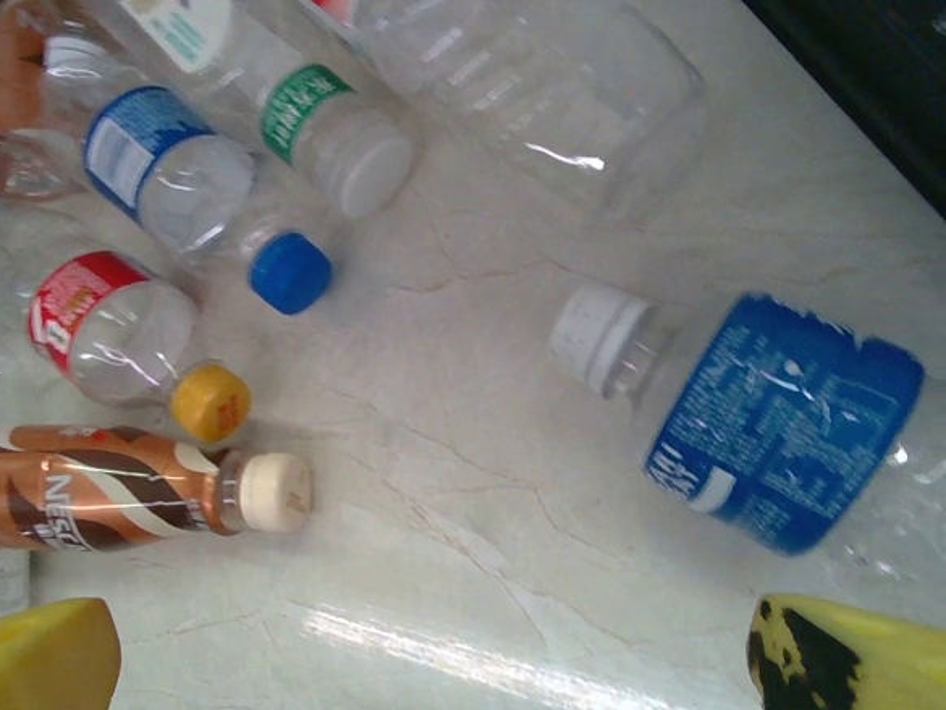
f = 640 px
**Question:** If I'm looking into the lens and want the blue-capped bottle located at (211, 201) moved next to the brown bottle located at (28, 486), do I move it to my left or right?
**Answer:** right

**Question:** To make the brown bottle located at (28, 486)'s bounding box enclose the blue-capped bottle located at (211, 201) as well, do you extend it on the left or right side?
**Answer:** right

